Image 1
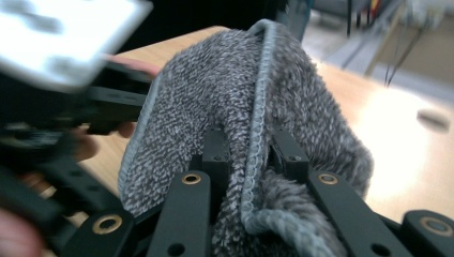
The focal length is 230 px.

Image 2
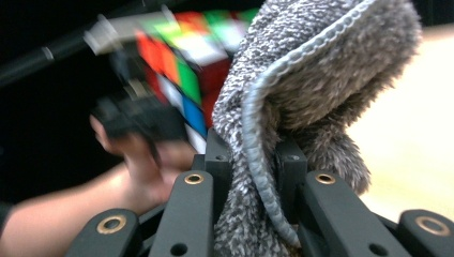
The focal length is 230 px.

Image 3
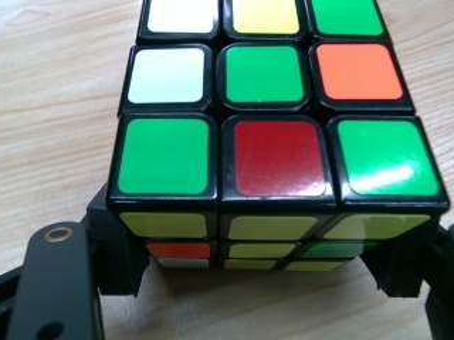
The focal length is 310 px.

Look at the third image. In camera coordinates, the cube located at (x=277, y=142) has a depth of 0.058 metres.
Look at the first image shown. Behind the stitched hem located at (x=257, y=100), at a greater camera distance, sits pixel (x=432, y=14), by 1.059 metres.
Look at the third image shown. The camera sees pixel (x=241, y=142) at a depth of 0.059 metres.
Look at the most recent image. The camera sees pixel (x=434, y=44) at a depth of 0.147 metres.
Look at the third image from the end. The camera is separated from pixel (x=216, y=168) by 0.075 metres.
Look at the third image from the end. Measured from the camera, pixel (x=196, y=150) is 0.093 metres away.
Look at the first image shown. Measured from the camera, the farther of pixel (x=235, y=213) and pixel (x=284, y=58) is pixel (x=284, y=58).
